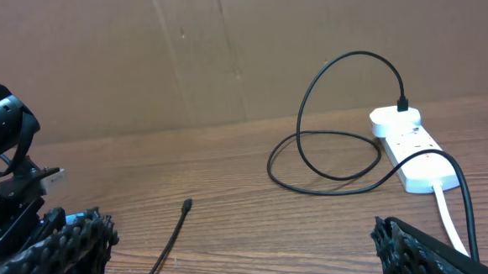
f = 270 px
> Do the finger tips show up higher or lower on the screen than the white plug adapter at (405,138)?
lower
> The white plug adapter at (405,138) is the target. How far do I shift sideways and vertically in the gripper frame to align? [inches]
9.0 inches right / 4.2 inches down
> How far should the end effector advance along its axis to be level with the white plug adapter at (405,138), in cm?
28.8 centimeters
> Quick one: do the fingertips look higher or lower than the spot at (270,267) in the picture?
higher
